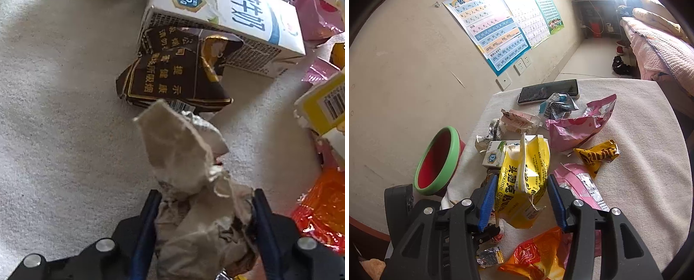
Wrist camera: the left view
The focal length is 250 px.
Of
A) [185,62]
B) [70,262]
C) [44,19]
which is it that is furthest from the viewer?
[44,19]

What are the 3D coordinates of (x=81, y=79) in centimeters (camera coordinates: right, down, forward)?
(-5.6, -3.6, 14.4)

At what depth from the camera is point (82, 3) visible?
15.8cm

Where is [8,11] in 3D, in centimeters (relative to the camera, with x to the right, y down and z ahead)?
(-12.5, -9.1, 14.0)

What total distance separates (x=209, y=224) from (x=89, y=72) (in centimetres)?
11.2

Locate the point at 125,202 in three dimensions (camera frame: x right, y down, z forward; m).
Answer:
(-0.026, 0.034, 0.133)

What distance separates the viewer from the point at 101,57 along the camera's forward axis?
0.496 feet

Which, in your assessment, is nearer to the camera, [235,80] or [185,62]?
[185,62]

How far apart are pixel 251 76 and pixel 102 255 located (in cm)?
15.7

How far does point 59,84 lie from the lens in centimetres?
13.9

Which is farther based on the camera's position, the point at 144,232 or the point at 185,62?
the point at 185,62

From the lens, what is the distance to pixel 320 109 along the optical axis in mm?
108

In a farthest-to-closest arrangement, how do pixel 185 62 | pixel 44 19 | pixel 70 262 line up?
pixel 44 19, pixel 185 62, pixel 70 262

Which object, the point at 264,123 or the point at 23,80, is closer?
the point at 23,80

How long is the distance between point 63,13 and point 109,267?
161 millimetres

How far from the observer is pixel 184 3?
13.2cm

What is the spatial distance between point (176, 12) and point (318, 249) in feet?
0.434

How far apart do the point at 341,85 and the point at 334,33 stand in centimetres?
12.8

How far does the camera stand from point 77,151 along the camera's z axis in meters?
0.133

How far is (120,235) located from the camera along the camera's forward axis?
0.289 ft

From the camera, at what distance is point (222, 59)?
0.135 m

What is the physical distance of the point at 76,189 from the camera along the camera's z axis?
0.128m

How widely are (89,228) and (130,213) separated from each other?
0.025 meters
